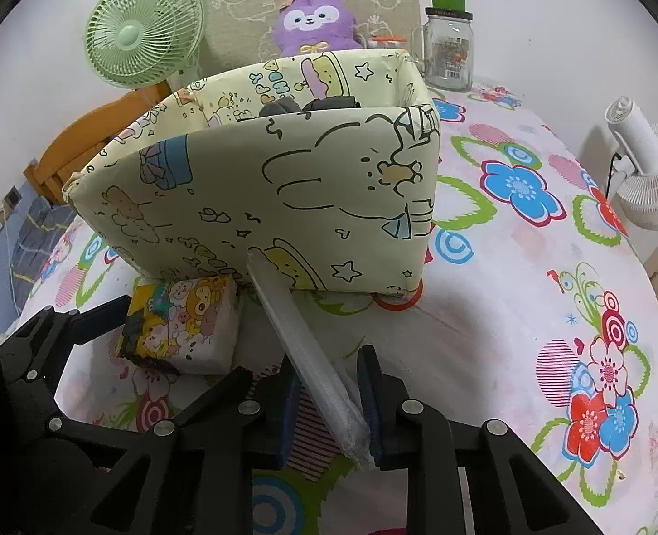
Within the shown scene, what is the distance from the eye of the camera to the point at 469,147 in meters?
0.229

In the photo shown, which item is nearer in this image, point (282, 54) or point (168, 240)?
point (168, 240)

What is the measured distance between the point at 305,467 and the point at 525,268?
0.164 meters

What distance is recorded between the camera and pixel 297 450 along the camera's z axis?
0.344 feet

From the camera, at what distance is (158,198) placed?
0.101m

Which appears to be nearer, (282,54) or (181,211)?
(181,211)

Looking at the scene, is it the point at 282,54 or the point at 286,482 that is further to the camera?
the point at 282,54

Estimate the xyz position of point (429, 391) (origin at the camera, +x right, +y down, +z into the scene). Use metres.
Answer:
(0.046, 0.056, 0.113)

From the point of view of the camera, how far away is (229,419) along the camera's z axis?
68mm

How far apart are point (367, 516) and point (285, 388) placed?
71 millimetres

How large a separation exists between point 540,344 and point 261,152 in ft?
0.514

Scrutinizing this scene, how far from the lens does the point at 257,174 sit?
0.290ft

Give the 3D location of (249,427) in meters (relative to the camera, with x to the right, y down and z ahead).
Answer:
(-0.022, 0.044, 0.066)

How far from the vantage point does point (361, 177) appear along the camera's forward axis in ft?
0.277

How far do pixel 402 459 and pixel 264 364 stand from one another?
0.090 meters

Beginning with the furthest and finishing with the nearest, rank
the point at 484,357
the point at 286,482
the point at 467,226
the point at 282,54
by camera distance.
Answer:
the point at 282,54, the point at 467,226, the point at 484,357, the point at 286,482

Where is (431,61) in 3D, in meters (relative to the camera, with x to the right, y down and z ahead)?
(0.157, -0.323, 0.326)

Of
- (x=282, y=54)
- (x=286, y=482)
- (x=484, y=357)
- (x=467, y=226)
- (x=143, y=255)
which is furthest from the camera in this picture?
(x=282, y=54)

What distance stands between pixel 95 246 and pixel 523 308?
1.285ft

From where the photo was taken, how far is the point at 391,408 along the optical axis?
74mm

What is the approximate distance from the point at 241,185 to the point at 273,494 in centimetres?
13.0

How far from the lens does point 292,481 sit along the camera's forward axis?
96 millimetres

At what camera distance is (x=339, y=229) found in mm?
106
